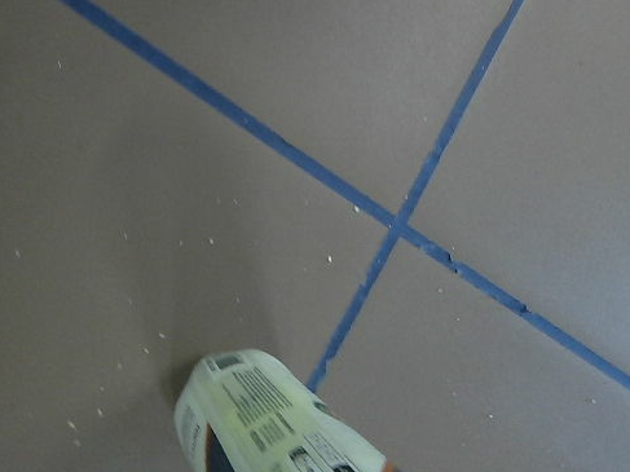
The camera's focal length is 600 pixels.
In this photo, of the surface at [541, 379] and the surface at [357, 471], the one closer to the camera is the surface at [357, 471].
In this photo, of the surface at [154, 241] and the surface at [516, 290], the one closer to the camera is the surface at [154, 241].
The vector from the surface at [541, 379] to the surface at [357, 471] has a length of 300 millimetres.
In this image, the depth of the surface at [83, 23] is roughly 331 millimetres.
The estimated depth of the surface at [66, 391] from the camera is 344 millimetres.
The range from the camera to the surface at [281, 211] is 380 millimetres.
